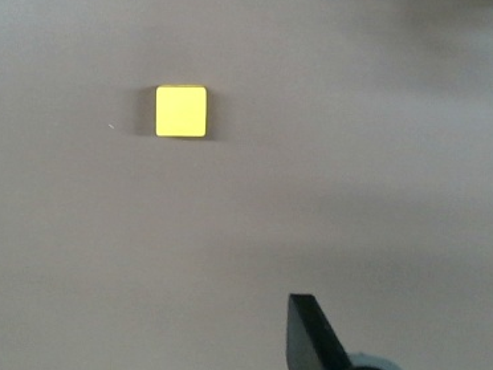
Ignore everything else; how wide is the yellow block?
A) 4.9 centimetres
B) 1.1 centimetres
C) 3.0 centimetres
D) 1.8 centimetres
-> A
